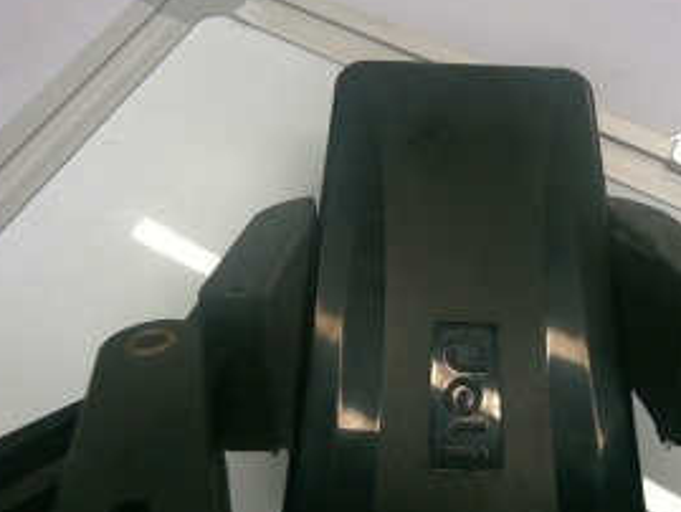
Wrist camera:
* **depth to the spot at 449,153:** 9cm.
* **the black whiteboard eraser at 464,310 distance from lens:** 8cm.
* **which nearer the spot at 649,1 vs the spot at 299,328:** The spot at 299,328.
